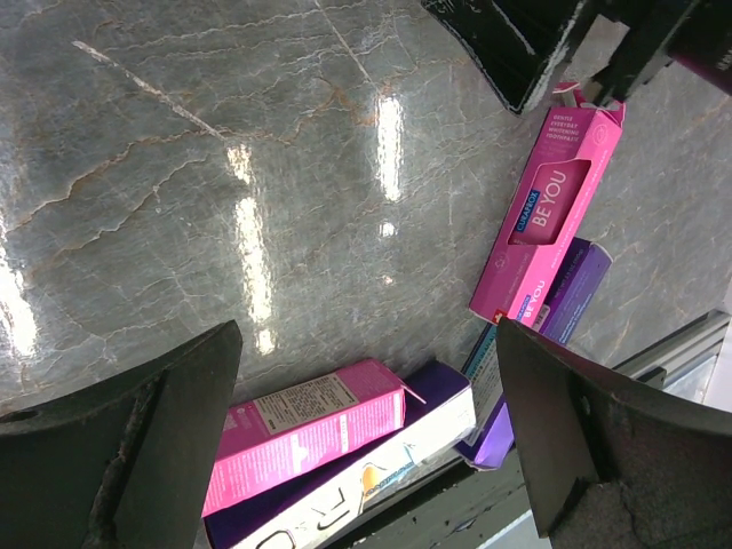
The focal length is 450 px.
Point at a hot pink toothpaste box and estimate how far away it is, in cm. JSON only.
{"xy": [578, 140], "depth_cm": 29.8}
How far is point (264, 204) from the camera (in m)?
0.230
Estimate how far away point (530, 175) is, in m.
0.324
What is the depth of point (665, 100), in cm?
40.1
